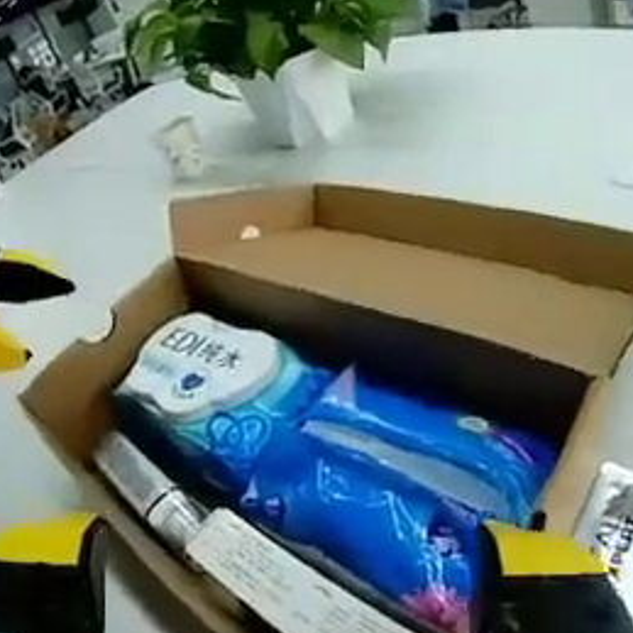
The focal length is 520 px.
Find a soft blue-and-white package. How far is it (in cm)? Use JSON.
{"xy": [226, 392], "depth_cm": 27.1}
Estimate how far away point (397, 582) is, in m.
0.179
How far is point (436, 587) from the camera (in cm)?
16.8
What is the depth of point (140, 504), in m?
0.270
